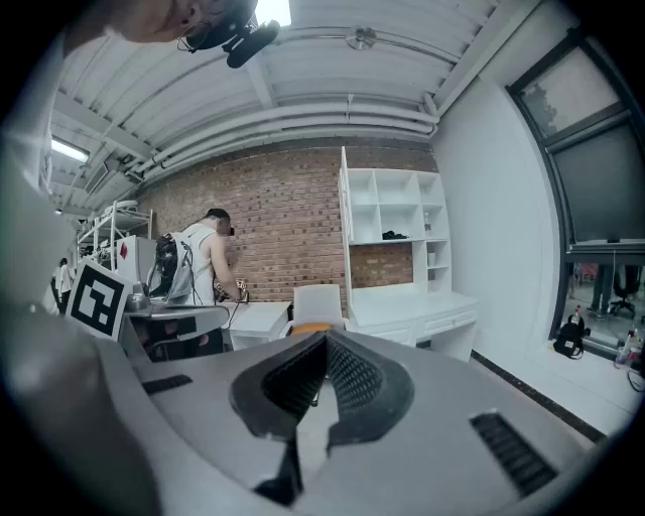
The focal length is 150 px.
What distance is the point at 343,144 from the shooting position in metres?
1.524

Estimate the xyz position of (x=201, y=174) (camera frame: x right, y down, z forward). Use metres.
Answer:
(-1.604, -1.044, 1.509)

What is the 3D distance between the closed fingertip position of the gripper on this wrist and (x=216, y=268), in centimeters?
108.8

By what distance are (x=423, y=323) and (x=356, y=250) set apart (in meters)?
0.897

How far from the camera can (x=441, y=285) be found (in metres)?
1.312

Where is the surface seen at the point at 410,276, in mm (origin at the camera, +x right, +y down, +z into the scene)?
(927, 228, 1531)

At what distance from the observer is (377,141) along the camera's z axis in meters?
1.528

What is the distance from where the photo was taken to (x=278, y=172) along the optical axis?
1.519m

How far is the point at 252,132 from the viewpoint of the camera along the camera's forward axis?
4.127ft

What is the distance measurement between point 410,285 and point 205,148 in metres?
2.739

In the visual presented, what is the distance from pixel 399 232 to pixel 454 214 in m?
0.695

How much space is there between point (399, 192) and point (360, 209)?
1.746 ft

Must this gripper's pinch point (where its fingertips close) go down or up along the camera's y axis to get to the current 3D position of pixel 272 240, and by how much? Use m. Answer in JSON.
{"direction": "up", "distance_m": 0.212}

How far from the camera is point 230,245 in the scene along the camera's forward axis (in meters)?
1.522

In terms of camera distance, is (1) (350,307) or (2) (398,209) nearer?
(1) (350,307)

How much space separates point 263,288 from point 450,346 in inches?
79.15

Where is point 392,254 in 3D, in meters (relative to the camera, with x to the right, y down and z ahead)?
(0.705, -0.013, 1.532)

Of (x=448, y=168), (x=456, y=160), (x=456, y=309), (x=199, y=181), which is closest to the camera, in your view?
(x=456, y=309)

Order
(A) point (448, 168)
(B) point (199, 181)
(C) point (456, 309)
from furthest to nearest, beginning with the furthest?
(B) point (199, 181) → (A) point (448, 168) → (C) point (456, 309)

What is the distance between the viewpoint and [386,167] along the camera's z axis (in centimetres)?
152.8

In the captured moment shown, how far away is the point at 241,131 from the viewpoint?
4.000 ft

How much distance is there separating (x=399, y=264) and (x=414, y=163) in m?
1.243

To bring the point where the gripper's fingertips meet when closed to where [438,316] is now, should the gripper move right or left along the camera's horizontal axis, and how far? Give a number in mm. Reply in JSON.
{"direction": "right", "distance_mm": 788}

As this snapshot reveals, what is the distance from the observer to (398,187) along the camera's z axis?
1.446 meters

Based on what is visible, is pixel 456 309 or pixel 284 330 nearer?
pixel 456 309

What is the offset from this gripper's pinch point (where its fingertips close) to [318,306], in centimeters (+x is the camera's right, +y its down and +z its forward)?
(-5.6, 44.0, 131.8)

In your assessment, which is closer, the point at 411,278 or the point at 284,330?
the point at 284,330
